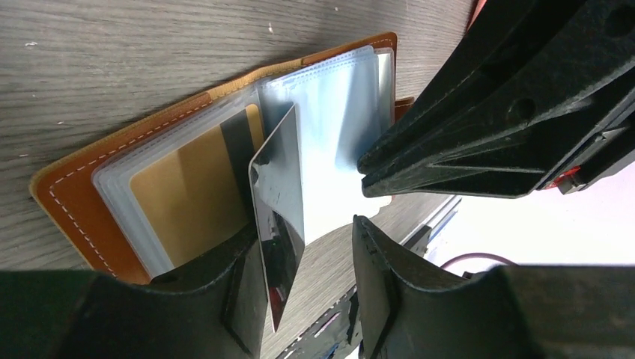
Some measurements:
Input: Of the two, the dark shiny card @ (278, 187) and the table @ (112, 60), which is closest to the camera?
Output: table
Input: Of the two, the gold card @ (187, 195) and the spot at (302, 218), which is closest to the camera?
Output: gold card @ (187, 195)
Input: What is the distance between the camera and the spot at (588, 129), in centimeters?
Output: 11.0
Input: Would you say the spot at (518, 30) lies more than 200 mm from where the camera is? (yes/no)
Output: no
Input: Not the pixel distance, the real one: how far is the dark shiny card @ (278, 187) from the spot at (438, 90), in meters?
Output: 0.079
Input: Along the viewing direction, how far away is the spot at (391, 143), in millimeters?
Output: 155
